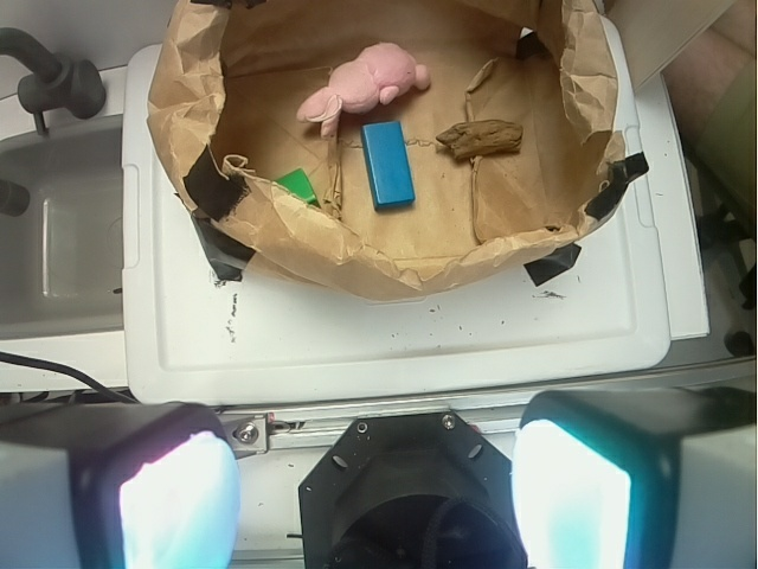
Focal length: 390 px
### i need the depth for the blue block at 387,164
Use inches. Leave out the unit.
11.2

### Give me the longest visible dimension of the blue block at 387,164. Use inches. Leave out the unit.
2.5

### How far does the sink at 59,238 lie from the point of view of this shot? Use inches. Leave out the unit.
13.6

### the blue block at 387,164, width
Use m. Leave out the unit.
0.030

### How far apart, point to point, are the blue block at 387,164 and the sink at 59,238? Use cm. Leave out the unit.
30.8

